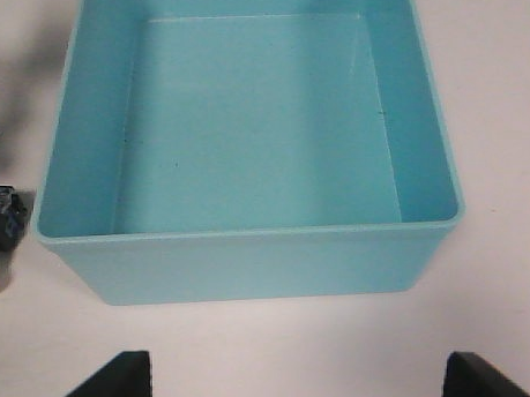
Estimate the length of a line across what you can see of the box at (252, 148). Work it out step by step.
Physical size ~ 23.4 cm
Opposite edges: (52, 148), (447, 148)
Apparent size = 447 - 52 = 395 px
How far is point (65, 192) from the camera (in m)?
0.347
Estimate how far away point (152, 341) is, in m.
0.390
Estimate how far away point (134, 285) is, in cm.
36.8
